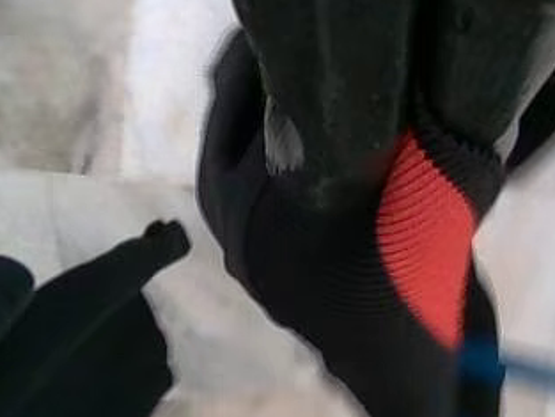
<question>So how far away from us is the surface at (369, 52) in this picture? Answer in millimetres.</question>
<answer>61</answer>
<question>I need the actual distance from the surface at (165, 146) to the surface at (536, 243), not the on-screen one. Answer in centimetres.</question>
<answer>44.1</answer>
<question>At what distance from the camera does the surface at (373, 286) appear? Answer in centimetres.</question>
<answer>8.4</answer>
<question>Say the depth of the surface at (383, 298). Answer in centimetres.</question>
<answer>8.5</answer>
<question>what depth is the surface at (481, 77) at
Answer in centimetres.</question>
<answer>6.2</answer>
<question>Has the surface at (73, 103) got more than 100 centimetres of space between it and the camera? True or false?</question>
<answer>False.</answer>
